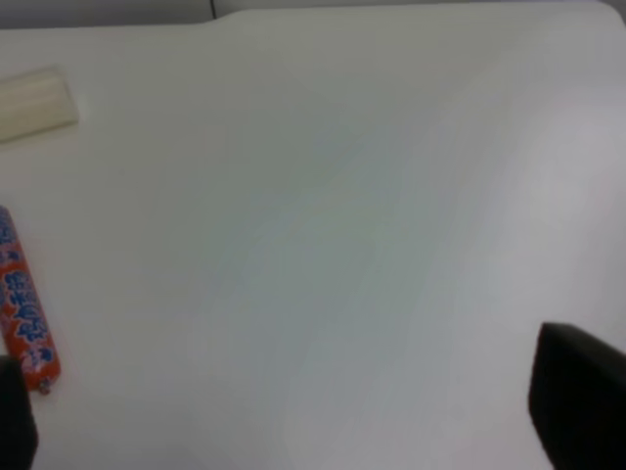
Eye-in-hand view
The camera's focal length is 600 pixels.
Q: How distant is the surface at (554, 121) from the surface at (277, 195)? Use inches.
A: About 9.7 inches.
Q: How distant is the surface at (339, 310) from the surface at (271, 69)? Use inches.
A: About 10.4 inches.
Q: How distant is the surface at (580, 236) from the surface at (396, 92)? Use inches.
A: About 8.0 inches.
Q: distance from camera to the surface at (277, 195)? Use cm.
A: About 47.6 centimetres.
